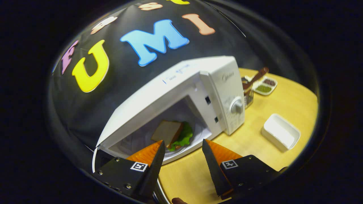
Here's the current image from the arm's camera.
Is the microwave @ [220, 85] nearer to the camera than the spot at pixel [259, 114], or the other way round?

the microwave @ [220, 85]

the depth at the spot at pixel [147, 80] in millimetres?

448 millimeters

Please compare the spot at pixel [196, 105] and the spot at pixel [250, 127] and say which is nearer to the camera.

the spot at pixel [196, 105]

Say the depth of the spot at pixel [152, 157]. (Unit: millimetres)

89 millimeters

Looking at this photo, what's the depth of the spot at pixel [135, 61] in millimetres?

384 millimeters

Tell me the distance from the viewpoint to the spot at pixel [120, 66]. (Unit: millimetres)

357 millimeters

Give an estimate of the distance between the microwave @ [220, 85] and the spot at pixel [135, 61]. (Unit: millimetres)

451 millimeters

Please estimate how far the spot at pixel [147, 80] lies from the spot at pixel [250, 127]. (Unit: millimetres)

524 millimeters

